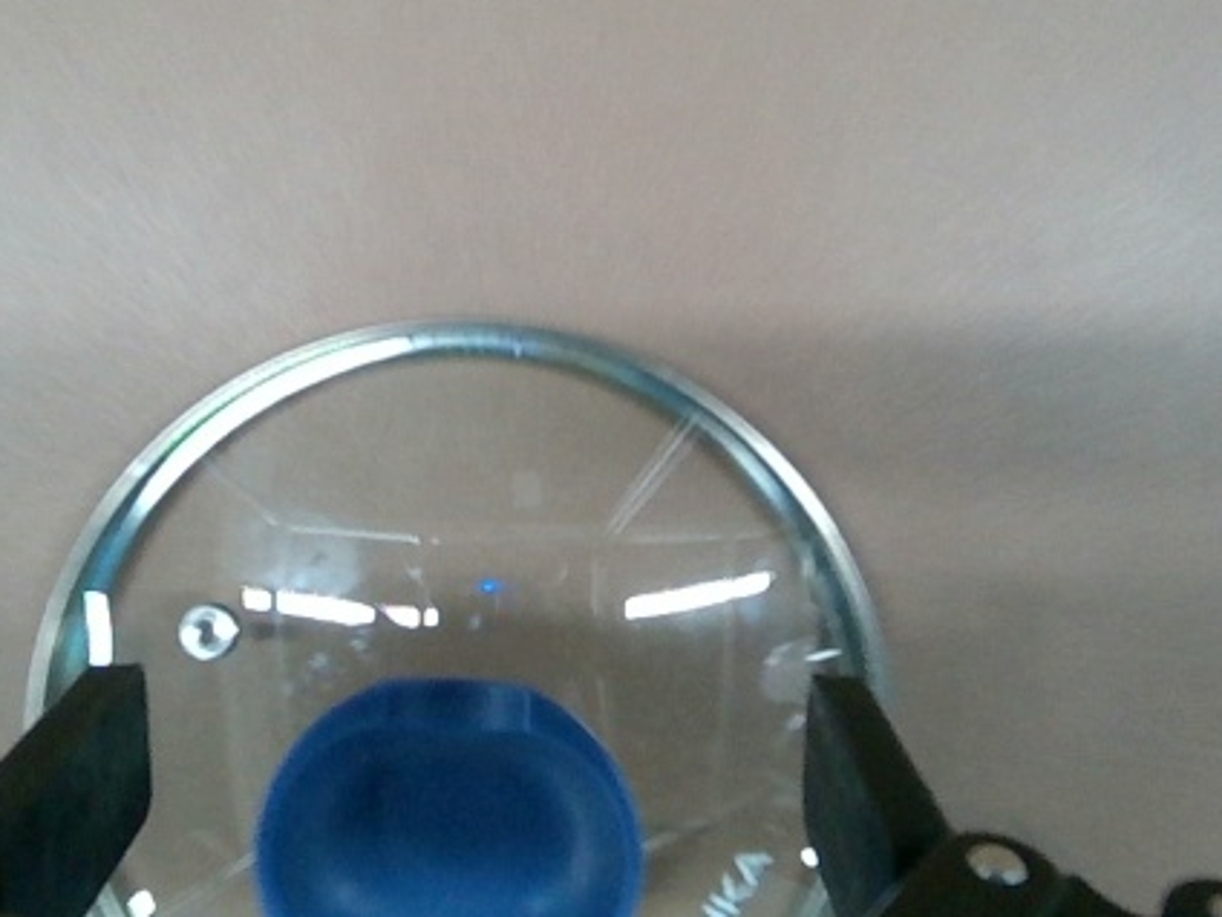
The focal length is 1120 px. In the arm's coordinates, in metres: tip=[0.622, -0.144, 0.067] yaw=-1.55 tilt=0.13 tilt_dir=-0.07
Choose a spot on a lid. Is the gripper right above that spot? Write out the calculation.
Lid: pixel (485, 503)
Where the gripper would land: (484, 700)
Offset right in the image ~ -0.001 m
Offset up in the image ~ 0.027 m
Image right, in the arm's axes = (cos(yaw), sin(yaw)) = (cos(-1.55), sin(-1.55)) = (0.021, -1.000)
Image up, in the arm's axes = (-sin(yaw), cos(yaw)) = (1.000, 0.021)
Move = offset right * image right + offset up * image up = -0.001 * (0.021, -1.000) + 0.027 * (1.000, 0.021) = (0.027, 0.002) m
Goal = tip + move = (0.622, -0.144) + (0.027, 0.002) = (0.649, -0.142) m
Length of the move = sqrt(0.027**2 + 0.002**2) = 0.027 m
Lined up (within 0.02 m)? 0.027 >= 0.02, so no
